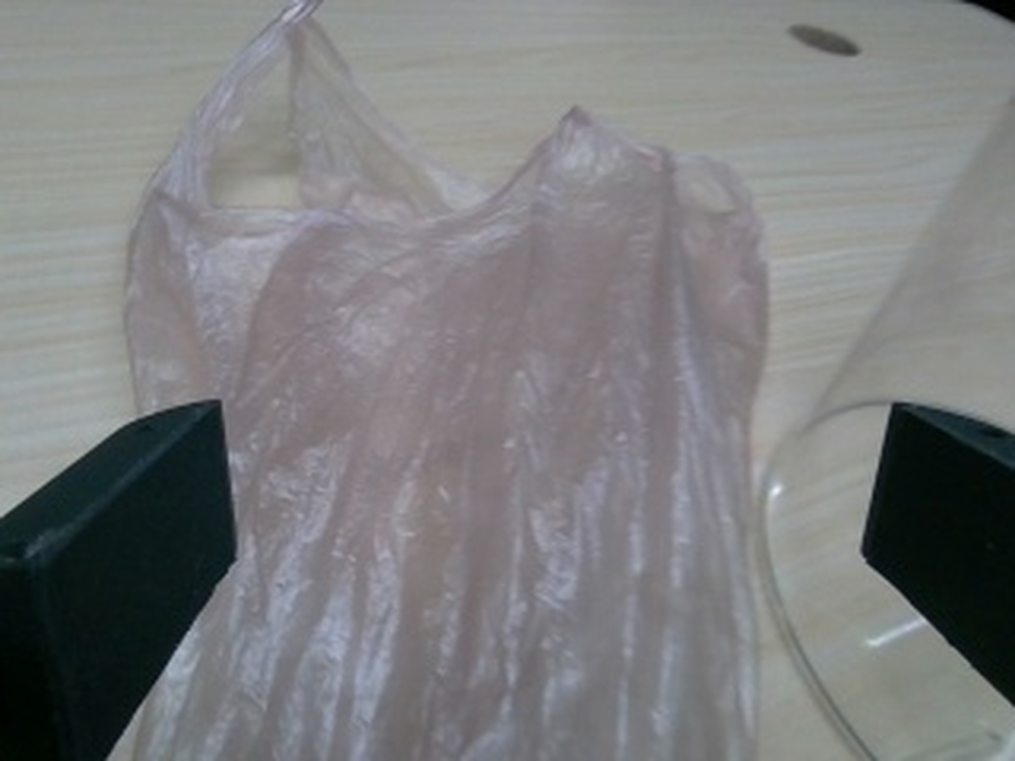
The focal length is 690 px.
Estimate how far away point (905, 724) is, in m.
0.152
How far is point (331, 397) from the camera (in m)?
0.188
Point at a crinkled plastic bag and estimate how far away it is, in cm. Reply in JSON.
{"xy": [477, 356], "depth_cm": 20.7}
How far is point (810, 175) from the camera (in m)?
0.325
